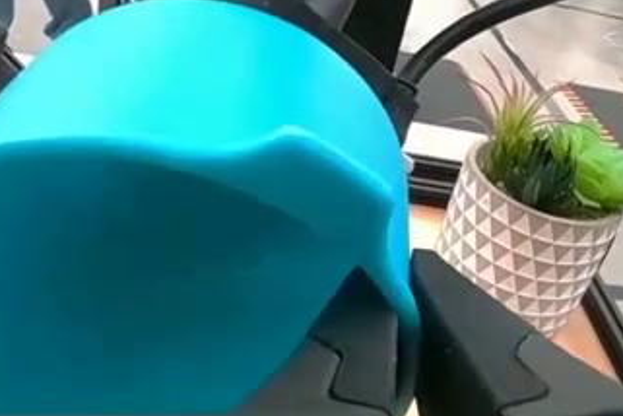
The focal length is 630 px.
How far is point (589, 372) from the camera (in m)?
0.07
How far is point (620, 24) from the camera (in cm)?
503.9
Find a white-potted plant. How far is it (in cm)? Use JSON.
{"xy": [548, 187], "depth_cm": 46.8}
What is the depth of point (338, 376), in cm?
6.3
